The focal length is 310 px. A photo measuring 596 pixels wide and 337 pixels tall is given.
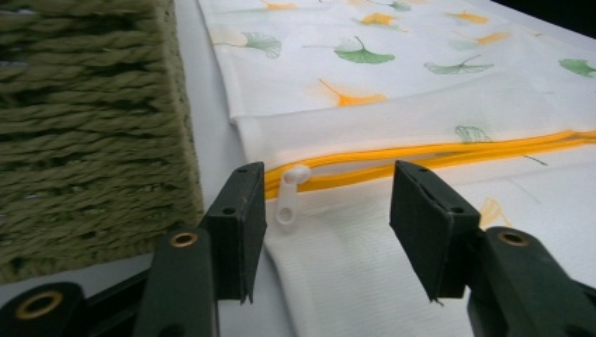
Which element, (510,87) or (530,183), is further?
(510,87)

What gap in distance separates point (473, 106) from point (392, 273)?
0.17 metres

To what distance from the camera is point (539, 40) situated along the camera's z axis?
1.213ft

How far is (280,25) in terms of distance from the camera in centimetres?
31.6

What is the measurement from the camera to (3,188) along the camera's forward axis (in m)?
0.08

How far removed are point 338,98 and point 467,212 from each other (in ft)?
0.51

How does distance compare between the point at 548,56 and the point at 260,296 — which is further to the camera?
the point at 548,56

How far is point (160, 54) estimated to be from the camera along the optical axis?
70 millimetres

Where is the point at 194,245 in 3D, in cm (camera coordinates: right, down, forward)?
(-2.2, 1.6, 6.4)

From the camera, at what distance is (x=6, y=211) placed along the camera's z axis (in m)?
0.09

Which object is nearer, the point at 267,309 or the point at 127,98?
the point at 127,98

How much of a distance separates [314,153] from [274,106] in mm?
54

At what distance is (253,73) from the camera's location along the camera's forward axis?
23.2cm

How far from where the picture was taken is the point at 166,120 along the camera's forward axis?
8.0 centimetres

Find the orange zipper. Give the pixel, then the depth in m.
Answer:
(437, 149), 0.179 m

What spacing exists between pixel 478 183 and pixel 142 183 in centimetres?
16.1

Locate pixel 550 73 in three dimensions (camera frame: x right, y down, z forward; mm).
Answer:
(240, -91, 289)

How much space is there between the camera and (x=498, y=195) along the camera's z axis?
0.16 m

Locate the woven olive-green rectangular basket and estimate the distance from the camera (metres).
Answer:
(90, 134), 0.078 metres
